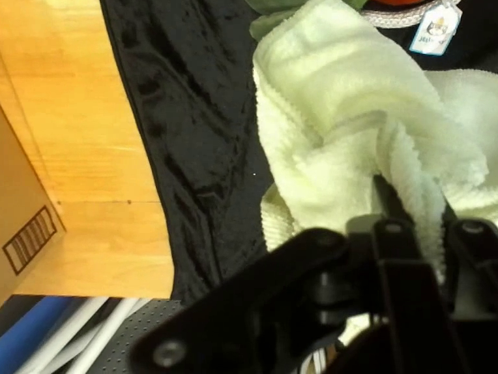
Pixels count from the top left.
Prompt: Give an estimate of the overall length of the white tag seen at 442,17.
[A] 2 cm
[B] 5 cm
Response: [B]

Prompt: How wide does the white tag seen at 442,17 measure?
[A] 1 cm
[B] 3 cm
[C] 5 cm
[D] 2 cm
Response: [B]

Prompt: The white cloth seen at 408,108 — depth?
[A] 30 cm
[B] 50 cm
[C] 18 cm
[D] 85 cm
Response: [C]

